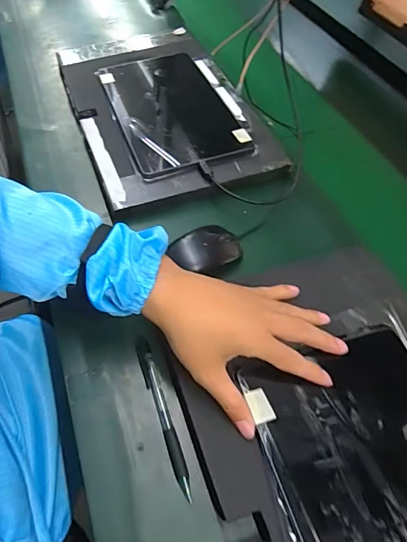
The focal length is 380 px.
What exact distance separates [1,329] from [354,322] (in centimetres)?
48.1

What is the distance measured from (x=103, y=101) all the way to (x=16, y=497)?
1.625ft

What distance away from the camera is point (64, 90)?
0.577 meters

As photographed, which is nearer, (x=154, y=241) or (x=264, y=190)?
(x=154, y=241)

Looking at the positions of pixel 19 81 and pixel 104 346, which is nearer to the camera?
pixel 104 346

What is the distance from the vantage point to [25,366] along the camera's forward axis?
54.7 centimetres

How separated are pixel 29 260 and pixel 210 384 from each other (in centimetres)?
19.0

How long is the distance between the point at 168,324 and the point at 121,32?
0.626 metres

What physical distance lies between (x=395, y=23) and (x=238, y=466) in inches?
29.14

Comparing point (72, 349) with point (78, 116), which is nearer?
point (72, 349)

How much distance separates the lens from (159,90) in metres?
0.958

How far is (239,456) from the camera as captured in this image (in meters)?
0.384

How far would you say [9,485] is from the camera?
41.2 cm

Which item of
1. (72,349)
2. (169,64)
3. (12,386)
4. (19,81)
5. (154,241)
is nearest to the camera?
(154,241)

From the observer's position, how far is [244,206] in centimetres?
52.4

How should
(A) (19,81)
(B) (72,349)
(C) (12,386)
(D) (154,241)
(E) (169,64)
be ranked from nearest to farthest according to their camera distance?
(D) (154,241) → (B) (72,349) → (C) (12,386) → (A) (19,81) → (E) (169,64)

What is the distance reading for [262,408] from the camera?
39.3 centimetres

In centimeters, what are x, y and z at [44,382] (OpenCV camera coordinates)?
(-23.1, 15.0, 55.9)

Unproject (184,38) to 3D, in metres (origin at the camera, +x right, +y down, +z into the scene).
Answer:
(-0.036, -0.441, 0.650)

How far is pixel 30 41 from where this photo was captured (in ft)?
2.071

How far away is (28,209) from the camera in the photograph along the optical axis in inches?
12.64

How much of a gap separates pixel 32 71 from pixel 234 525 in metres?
0.686

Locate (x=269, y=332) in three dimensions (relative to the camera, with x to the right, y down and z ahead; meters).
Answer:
(0.051, 0.046, 0.375)
